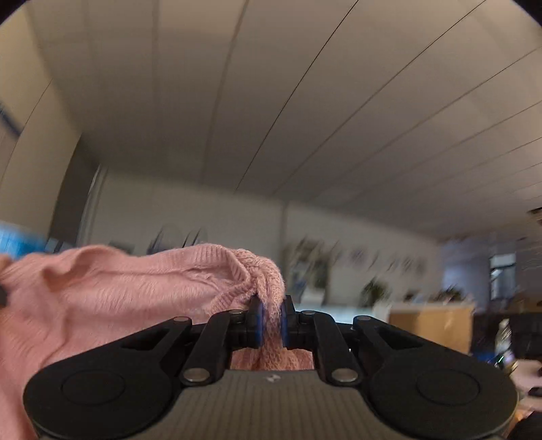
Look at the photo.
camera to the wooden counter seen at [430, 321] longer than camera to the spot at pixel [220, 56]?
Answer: No
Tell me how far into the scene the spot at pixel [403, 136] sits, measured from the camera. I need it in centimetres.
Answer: 215.6 cm
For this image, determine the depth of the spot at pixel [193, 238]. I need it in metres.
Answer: 4.021 m
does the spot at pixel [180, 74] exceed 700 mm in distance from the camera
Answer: Yes
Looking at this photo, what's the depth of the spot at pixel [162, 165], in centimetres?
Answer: 336.4 cm
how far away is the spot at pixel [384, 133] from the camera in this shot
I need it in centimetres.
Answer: 218.8 cm
